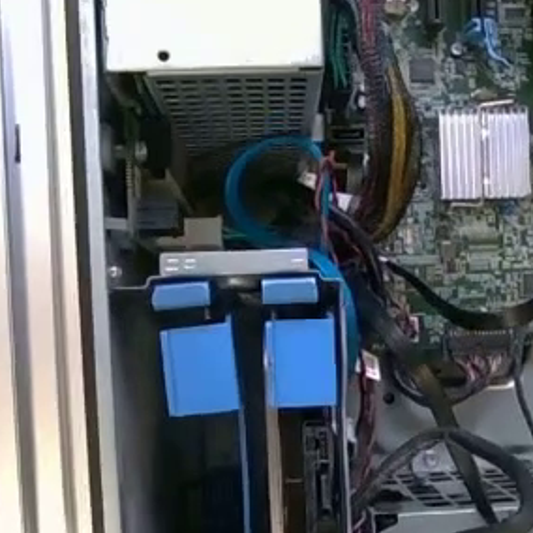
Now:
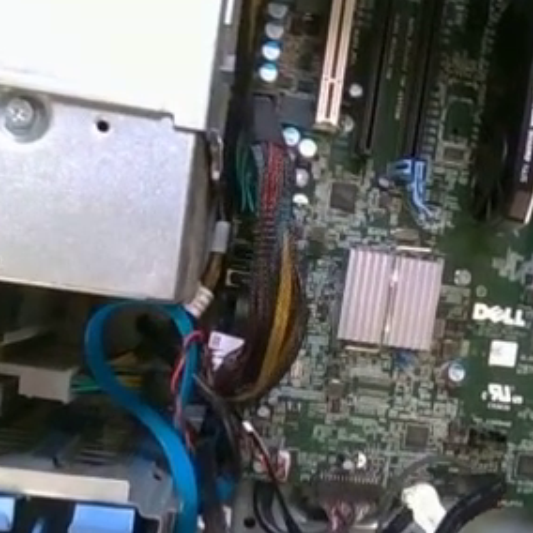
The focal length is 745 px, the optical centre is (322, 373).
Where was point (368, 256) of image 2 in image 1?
[456, 117]
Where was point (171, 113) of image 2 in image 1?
out of view
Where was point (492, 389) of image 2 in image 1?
out of view
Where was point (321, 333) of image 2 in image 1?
[425, 199]
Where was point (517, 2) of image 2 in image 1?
out of view
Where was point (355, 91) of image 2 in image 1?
out of view
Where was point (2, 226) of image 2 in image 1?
[168, 26]
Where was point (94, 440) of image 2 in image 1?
hidden
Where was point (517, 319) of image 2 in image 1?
out of view
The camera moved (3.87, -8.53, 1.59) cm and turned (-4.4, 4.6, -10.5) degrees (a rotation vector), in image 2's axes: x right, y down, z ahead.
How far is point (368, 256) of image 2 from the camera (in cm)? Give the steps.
In image 1: (456, 117)
Lens distortion: small
Without the rotation = (456, 117) rotated by (4.4, -4.6, 10.5) degrees = (448, 80)
Parallax in y = 80 - 256 = -176 px
Pixels from centre = 80 - 373 = -293 px
Depth = (focal length * move down - pixels from centre * move ahead) / parallax = (745 * (-8.53) - (-293) * 1.59) / (-176) = (-6354.85 - (-465.87)) / (-176) = -5888.98 / (-176) = 33.5 cm
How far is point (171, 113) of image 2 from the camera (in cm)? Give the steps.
In image 1: out of view, so can't triangulate
Depth ≈ 18.2 cm
